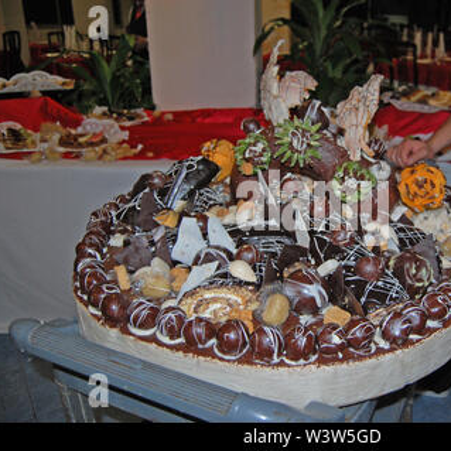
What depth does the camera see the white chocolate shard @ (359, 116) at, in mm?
Roughly 1677 millimetres.
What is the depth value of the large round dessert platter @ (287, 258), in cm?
152.3 centimetres or so.
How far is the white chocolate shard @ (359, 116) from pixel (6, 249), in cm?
The distance is about 149.8 centimetres.
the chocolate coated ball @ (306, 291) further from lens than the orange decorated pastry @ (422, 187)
no
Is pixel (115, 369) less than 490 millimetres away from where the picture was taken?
no
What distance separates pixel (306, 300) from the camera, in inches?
Roughly 56.1 inches.
